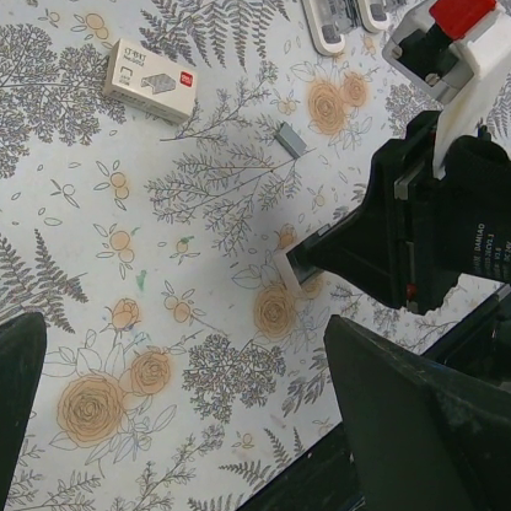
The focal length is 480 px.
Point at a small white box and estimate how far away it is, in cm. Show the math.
Pixel: (144, 79)
Endpoints: (108, 64), (194, 99)
Span in the image = sqrt((194 - 108)**2 + (99 - 64)**2) = 93 px
Physical span ~ 5.6 cm
Distance = focal length * physical span / span in the image = 480 * 5.6 / 93 = 28.9 cm
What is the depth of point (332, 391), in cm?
37.4
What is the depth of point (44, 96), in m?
0.269
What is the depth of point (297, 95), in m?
0.370
